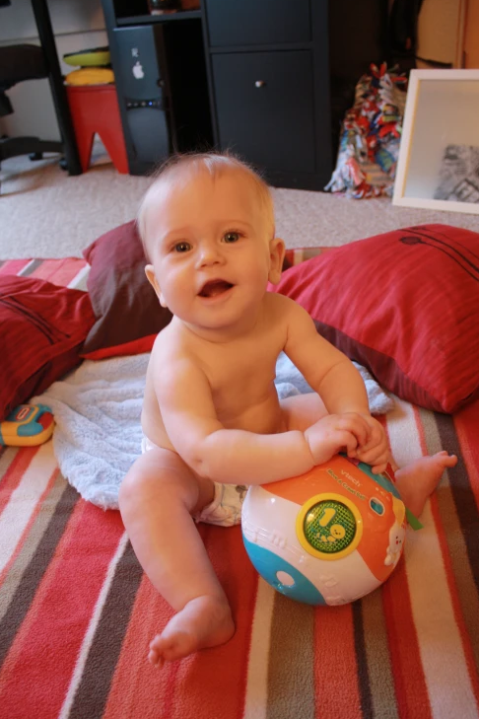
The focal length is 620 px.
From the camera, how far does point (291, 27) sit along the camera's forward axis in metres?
1.92

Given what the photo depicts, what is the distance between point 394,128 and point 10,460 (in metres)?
1.61

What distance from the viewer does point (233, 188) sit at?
698mm

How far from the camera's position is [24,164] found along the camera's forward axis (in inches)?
114

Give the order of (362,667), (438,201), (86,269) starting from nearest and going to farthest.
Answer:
(362,667) < (86,269) < (438,201)

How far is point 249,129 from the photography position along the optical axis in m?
2.19

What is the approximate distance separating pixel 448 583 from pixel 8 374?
75 centimetres

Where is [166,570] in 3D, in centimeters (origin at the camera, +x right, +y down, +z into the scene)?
(-8, 23, 68)

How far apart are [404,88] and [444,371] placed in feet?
4.94

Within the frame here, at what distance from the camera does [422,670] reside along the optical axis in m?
0.62

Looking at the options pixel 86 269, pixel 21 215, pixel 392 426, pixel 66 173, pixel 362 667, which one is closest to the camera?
pixel 362 667

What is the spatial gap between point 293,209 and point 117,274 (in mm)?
941

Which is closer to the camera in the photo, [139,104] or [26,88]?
[139,104]

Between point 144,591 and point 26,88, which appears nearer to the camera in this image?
point 144,591

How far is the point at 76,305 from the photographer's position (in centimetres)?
123

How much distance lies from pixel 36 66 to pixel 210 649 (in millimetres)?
2359

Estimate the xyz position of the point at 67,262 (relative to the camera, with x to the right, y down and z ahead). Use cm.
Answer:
(-43, -24, 158)

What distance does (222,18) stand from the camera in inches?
80.3

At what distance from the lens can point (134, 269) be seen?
1.22 meters

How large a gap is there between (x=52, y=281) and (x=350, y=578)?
1.10 metres

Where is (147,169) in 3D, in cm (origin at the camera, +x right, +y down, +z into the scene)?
(-36, -75, 245)

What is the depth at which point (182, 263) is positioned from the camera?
0.69 m

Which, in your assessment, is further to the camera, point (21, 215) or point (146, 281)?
point (21, 215)
